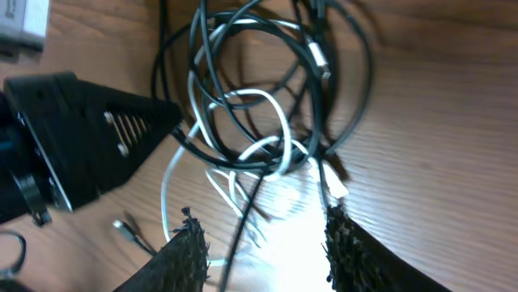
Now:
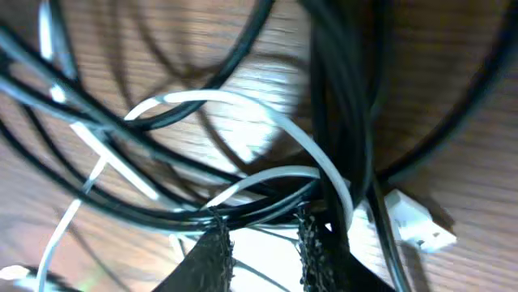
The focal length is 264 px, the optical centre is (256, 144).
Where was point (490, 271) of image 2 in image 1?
[401, 235]
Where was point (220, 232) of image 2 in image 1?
on the gripper
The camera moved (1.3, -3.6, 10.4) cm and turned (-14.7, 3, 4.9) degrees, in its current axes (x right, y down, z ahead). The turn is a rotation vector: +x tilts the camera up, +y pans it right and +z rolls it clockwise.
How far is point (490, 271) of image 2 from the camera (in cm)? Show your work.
In image 1: (401, 235)
Lens distortion: small
Corrected for the turn = (401, 235) rotated by (14.7, -3, -4.9) degrees = (381, 152)
Shift in y = 152 - 271 = -119 px
Pixels from centre = 152 - 144 = 8 px
Depth = (focal length * move down - pixels from centre * move ahead) / shift = (264 * (-3.6) - 8 * 10.4) / (-119) = (-950.4 - 83.2) / (-119) = -1033.6 / (-119) = 8.7 cm
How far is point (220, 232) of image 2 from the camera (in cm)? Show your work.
In image 1: it moves with the camera, so can't triangulate
Depth by eye: about 9.0 cm
